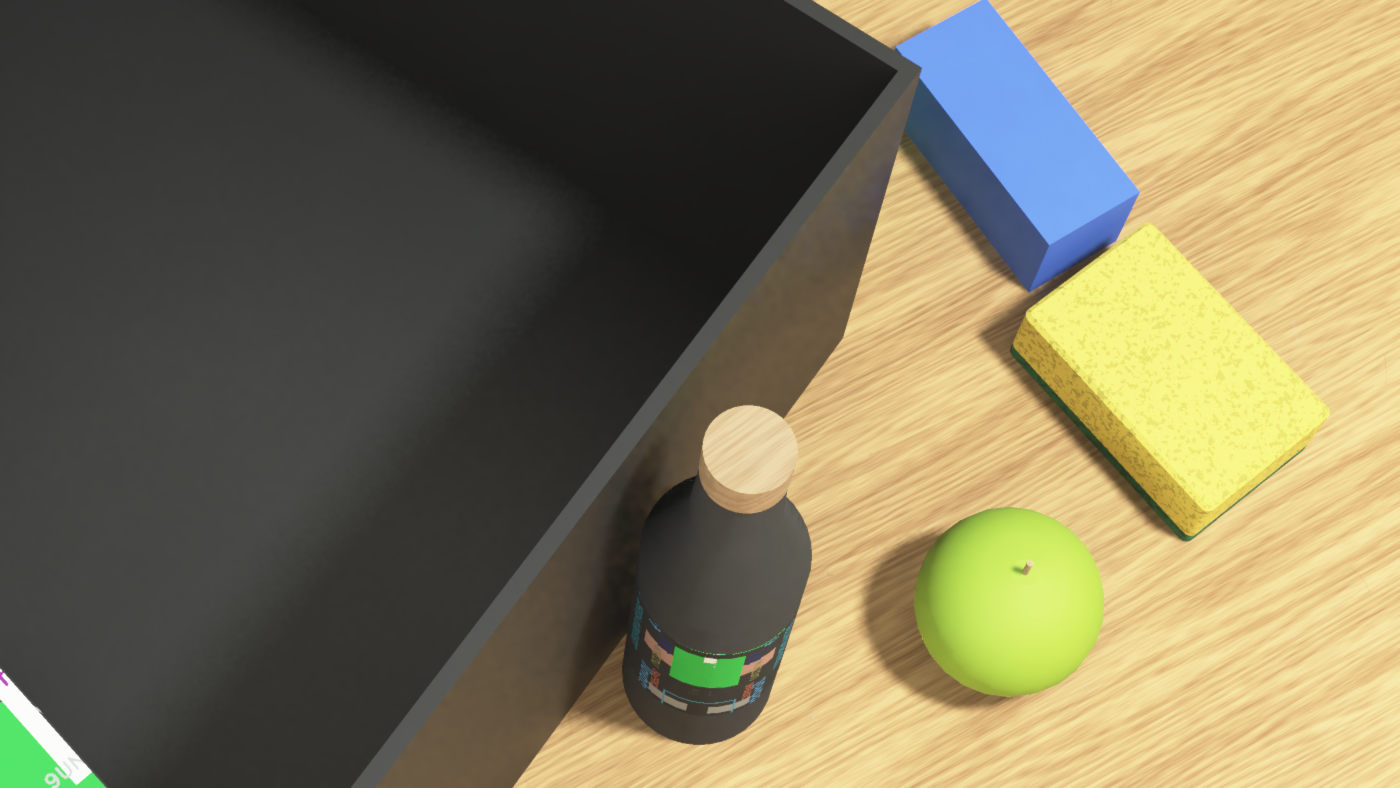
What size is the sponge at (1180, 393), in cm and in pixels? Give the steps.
Actual span ≈ 11.3 cm
Edge pixels: (1073, 276), (1262, 482)
Apparent span = √((1262 − 1073)² + (482 − 276)²) = 280 px
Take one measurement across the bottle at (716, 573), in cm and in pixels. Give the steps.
Actual span ≈ 5.8 cm
Edge pixels: (639, 549), (800, 600)
Apparent span = √((800 − 639)² + (600 − 549)²) = 169 px
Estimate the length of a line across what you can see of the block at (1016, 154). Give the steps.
Actual span ≈ 11.9 cm
Edge pixels: (923, 32), (1093, 254)
Apparent span = √((1093 − 923)² + (254 − 32)²) = 280 px
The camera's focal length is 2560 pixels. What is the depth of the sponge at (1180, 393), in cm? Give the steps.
Distance from the camera = focal length × actual span / apparent span = 2560 × 11.3 / 280 = 103.3 cm
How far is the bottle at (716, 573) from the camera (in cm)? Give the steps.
Distance from the camera = focal length × actual span / apparent span = 2560 × 5.8 / 169 = 87.9 cm
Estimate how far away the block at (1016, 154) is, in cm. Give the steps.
Distance from the camera = focal length × actual span / apparent span = 2560 × 11.9 / 280 = 108.8 cm
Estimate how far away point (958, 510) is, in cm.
105.0
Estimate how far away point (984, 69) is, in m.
1.08
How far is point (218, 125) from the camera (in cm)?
109.3
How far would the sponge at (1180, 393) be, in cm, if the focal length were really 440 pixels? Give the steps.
Distance from the camera = focal length × actual span / apparent span = 440 × 11.3 / 280 = 17.8 cm
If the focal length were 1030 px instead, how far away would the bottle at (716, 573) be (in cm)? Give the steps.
Distance from the camera = focal length × actual span / apparent span = 1030 × 5.8 / 169 = 35.3 cm
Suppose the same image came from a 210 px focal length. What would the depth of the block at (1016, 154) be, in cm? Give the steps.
Distance from the camera = focal length × actual span / apparent span = 210 × 11.9 / 280 = 8.9 cm
